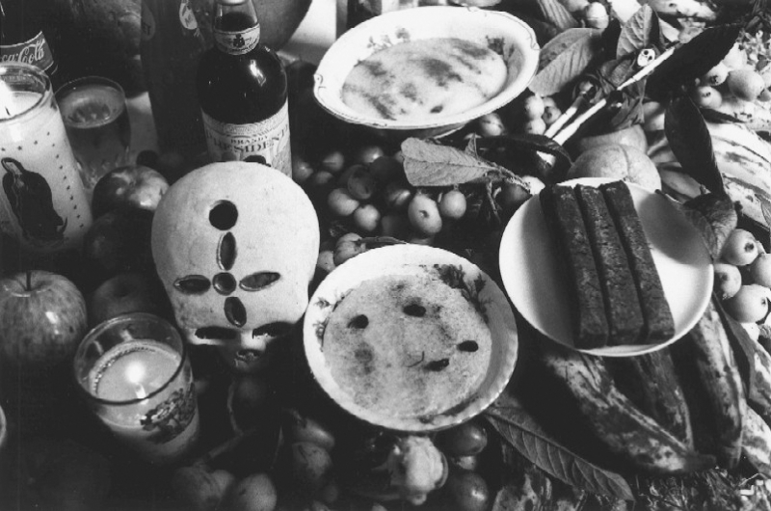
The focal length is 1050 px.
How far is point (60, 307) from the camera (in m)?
0.756
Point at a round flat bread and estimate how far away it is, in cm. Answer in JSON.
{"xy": [408, 345], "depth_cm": 77.3}
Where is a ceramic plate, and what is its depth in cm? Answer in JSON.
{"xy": [423, 29], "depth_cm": 99.8}
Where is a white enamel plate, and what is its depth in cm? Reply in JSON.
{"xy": [549, 286], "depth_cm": 80.3}
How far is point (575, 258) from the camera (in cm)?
78.4
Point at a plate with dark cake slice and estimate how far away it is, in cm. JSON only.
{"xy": [605, 267], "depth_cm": 77.7}
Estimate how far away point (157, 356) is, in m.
0.733
